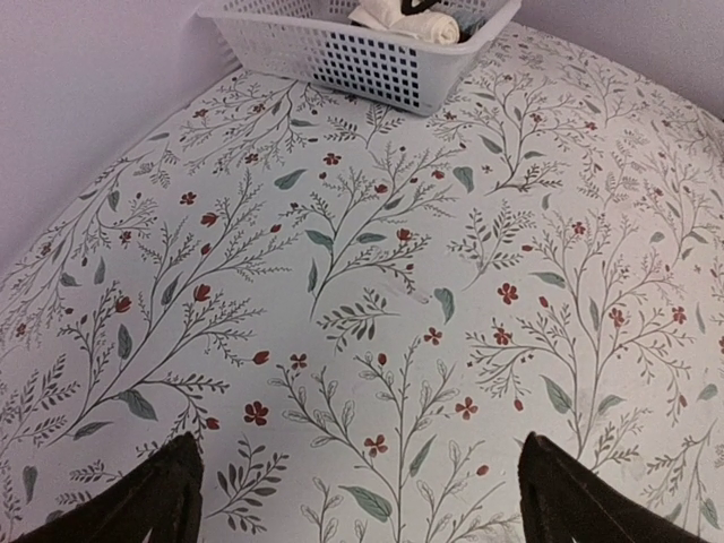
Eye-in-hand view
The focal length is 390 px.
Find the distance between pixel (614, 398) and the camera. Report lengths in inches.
8.8 inches.
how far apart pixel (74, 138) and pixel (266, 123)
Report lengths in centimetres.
22.5 centimetres.
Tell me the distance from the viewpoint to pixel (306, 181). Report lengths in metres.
0.342 metres.
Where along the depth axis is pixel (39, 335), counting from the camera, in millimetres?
262 millimetres.
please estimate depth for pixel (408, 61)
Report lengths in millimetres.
314 millimetres.
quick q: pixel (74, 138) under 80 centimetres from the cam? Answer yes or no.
Yes.
